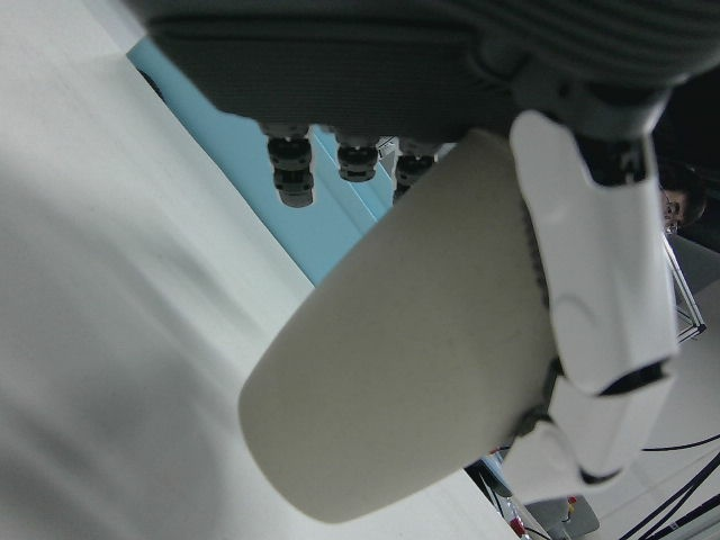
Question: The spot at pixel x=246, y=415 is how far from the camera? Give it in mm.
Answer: 143 millimeters

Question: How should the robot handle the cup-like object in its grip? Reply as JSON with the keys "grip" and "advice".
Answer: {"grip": "gentle but secure, around the sides", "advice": "Avoid squeezing too hard, and keep it upright if it may hold anything."}

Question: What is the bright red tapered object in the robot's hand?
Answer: It's beige, not red; it looks like a cup.

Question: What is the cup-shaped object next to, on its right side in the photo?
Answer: A white robot finger or thumb

